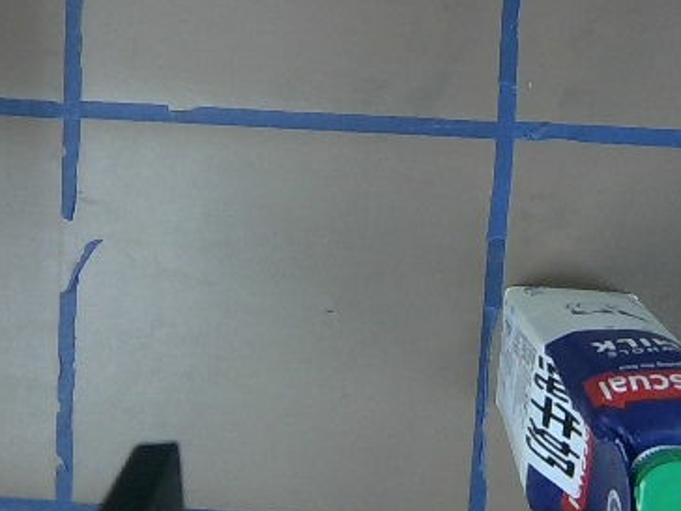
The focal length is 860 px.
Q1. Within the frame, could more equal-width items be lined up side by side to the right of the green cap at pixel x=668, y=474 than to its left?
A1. No.

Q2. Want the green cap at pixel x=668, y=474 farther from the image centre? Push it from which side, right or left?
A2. Left.

